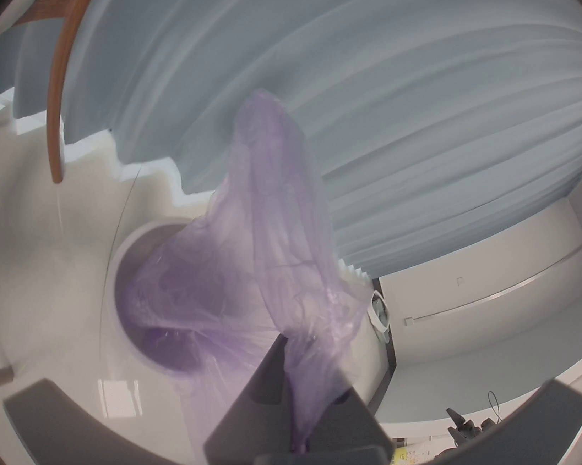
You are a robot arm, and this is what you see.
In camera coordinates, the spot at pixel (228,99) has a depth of 356 millimetres.
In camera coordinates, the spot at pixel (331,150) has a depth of 473 millimetres.
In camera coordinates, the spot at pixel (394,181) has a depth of 566 millimetres.
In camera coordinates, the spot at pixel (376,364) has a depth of 1326 millimetres.
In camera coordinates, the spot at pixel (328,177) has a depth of 634 millimetres.
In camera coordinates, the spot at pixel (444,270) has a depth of 1570 millimetres.
